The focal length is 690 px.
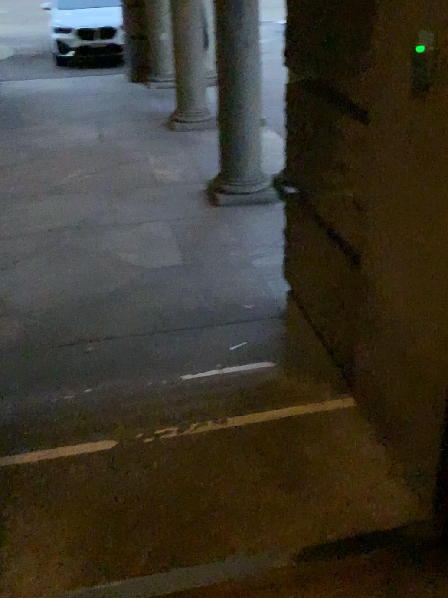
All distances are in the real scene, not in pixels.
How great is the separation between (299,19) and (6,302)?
3.18m

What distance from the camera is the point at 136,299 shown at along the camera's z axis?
4911 millimetres

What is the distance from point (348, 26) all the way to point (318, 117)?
1.48 feet

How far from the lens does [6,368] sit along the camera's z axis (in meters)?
4.10

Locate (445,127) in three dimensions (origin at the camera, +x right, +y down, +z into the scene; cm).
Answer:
(52, -40, 157)

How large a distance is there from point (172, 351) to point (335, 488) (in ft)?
7.45

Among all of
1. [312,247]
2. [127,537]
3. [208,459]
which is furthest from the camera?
[312,247]

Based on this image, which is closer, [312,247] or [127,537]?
[127,537]

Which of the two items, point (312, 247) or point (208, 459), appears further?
point (312, 247)

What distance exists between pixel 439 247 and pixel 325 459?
0.82m

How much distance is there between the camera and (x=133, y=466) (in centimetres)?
220

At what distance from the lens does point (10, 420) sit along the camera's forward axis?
128 inches

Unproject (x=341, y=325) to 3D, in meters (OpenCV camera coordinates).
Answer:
(0.44, 0.10, 2.58)

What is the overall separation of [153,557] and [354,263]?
113 centimetres

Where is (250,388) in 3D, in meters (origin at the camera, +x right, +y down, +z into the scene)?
(0.12, 0.39, 3.07)

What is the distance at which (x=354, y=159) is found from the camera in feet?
7.26

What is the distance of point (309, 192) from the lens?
8.98 ft

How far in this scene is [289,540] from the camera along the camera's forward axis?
6.27ft

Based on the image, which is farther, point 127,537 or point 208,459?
point 208,459

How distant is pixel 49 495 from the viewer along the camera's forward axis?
2091 millimetres

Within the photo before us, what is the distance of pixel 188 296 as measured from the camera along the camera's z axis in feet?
16.2

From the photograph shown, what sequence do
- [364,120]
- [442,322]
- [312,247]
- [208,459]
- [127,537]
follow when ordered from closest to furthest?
[442,322]
[127,537]
[364,120]
[208,459]
[312,247]

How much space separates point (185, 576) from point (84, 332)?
284cm
